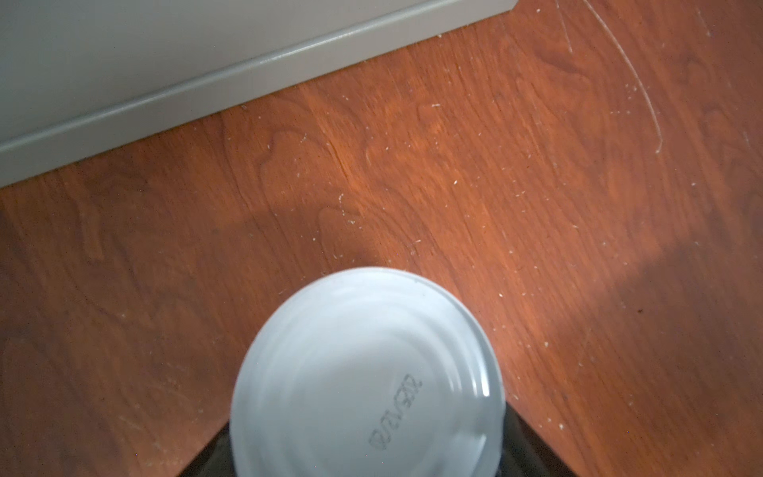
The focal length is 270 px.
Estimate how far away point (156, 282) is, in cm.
12.8
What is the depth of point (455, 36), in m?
0.160
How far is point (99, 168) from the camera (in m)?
0.129
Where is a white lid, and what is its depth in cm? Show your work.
Position in the image: (369, 391)
Edge pixels: (239, 372), (499, 372)
Span in pixels = 499 - 239 = 260 px
Physical span ≈ 7.3 cm
Distance from the camera = focal length × physical span / span in pixels = 270 × 7.3 / 260 = 7.6 cm
